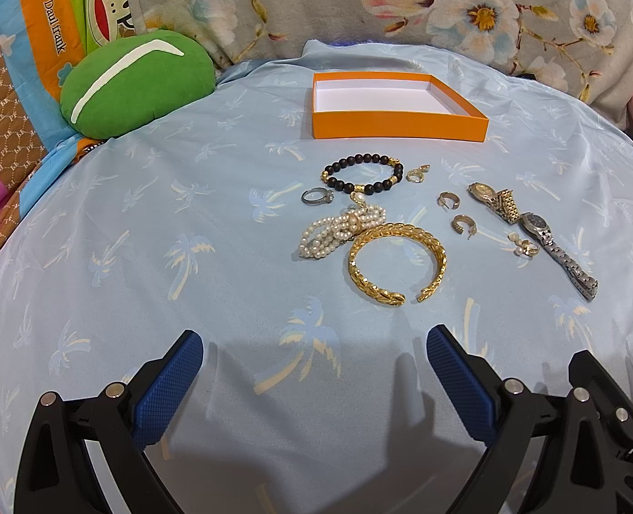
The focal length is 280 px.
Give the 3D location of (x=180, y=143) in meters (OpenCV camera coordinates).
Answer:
(-0.179, -0.149, 0.316)

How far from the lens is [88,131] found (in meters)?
0.365

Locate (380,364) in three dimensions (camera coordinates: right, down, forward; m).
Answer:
(0.031, 0.051, 0.123)

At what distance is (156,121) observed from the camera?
1.358ft

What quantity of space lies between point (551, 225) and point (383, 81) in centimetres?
35.7

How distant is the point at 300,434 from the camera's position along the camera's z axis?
0.104 meters

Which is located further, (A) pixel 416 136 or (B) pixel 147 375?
(A) pixel 416 136

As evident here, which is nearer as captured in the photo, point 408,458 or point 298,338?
point 408,458

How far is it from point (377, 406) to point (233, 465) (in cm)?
7.0

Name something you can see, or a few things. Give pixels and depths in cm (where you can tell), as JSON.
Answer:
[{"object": "gold watch", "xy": [494, 199], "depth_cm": 19.0}, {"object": "open orange box", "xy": [399, 128], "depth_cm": 26.8}, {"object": "bundled pearl strand", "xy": [335, 231]}, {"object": "pearl earring", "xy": [522, 244], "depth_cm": 15.6}, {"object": "black bead bracelet", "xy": [362, 173]}, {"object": "pale blue palm-print sheet", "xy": [153, 235], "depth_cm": 19.7}]

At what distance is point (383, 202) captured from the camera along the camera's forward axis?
0.666 ft

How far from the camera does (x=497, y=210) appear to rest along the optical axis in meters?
0.186

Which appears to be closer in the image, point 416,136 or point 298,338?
point 298,338

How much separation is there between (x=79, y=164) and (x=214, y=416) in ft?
1.664

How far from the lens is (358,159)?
0.240 m

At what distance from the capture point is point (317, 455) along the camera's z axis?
97 millimetres

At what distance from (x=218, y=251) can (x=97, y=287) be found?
105 millimetres

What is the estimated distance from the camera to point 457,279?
0.151 meters
